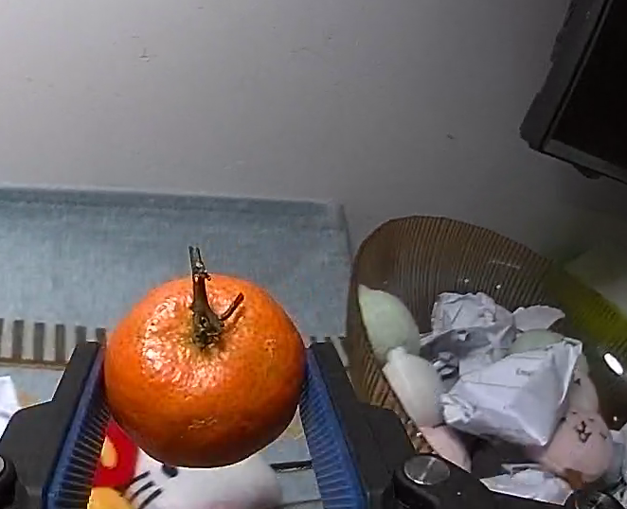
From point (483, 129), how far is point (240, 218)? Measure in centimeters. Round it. 19
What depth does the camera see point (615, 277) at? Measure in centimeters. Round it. 47
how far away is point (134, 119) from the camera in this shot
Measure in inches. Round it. 12
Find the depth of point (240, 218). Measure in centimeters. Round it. 37
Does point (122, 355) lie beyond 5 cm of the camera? yes
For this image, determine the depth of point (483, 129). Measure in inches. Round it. 16
